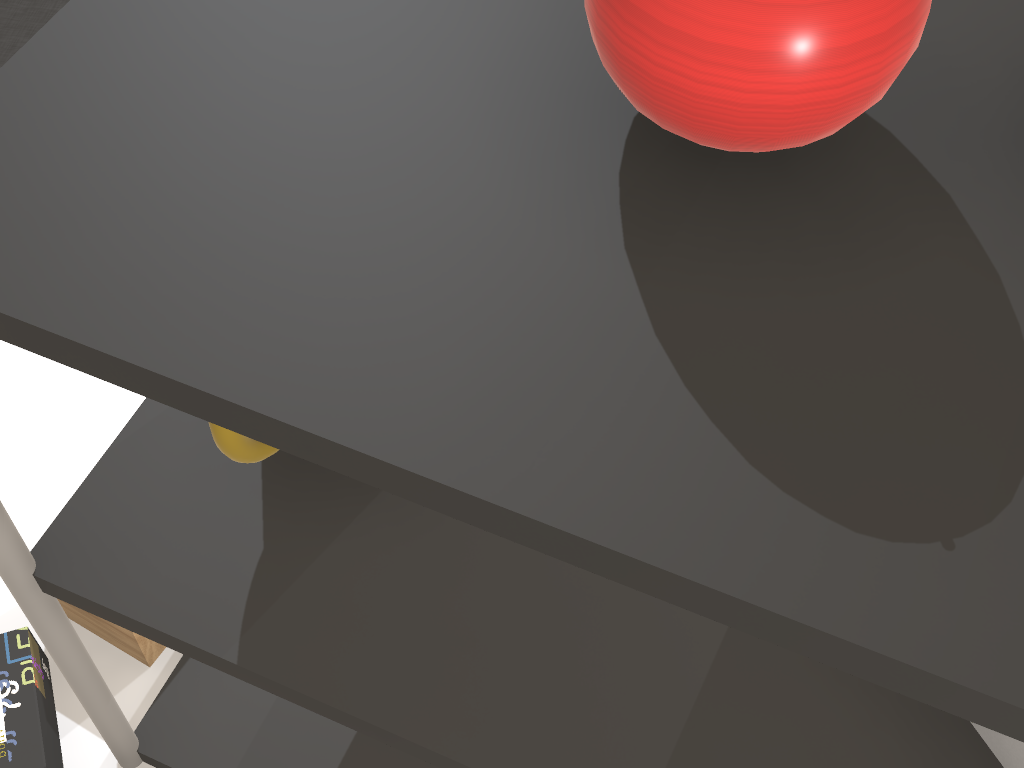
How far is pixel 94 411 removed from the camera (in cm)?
69.8

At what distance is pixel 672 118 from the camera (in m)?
0.310

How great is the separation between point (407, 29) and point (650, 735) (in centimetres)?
22.7

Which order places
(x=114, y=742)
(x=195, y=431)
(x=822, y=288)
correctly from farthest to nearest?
(x=114, y=742)
(x=195, y=431)
(x=822, y=288)

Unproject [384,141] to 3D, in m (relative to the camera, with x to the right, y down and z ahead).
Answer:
(-0.033, -0.063, 0.338)

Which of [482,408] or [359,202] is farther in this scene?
[359,202]

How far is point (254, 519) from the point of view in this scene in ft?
1.504

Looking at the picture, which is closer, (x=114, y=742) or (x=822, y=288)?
(x=822, y=288)

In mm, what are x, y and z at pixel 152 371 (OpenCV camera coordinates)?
(-80, -3, 293)

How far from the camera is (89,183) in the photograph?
1.075 ft

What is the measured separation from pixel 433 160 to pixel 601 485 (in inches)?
4.12

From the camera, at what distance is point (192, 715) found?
1.922 ft

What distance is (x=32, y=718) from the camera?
55.9cm

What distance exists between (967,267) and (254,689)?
0.395 meters

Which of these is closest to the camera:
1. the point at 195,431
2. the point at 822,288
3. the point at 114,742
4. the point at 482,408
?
the point at 482,408

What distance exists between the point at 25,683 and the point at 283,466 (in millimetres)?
190

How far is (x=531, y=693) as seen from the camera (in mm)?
422

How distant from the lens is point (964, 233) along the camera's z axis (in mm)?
322

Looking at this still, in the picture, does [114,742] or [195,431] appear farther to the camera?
[114,742]

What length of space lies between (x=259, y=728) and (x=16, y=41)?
1.540 m

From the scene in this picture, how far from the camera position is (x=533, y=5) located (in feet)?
1.220

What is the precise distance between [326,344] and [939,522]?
13.9 cm

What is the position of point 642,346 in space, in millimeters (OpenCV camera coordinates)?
(30, -9, 299)
